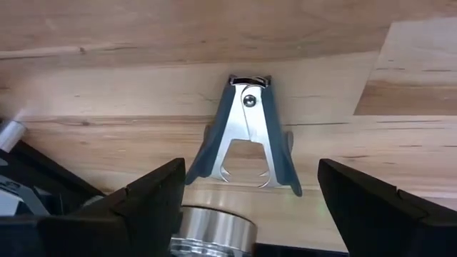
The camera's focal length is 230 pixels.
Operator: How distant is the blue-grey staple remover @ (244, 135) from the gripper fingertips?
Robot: Around 2.2cm.
